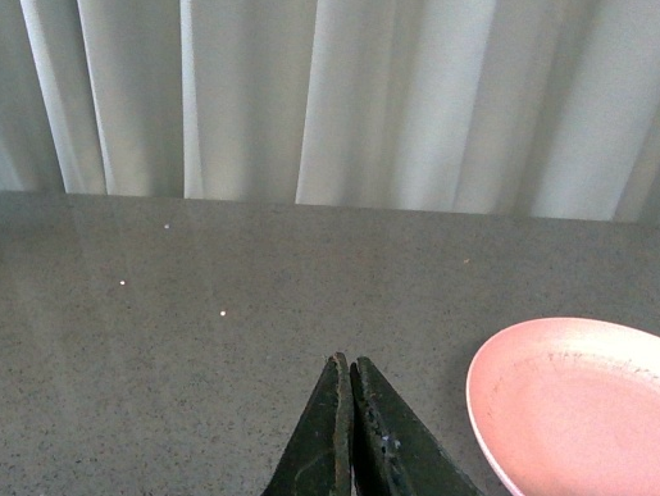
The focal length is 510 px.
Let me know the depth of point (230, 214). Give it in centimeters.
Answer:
68.0 cm
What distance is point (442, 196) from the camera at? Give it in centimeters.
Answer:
68.3 cm
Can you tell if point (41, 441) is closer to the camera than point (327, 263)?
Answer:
yes
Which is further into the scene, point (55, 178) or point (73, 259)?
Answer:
point (55, 178)
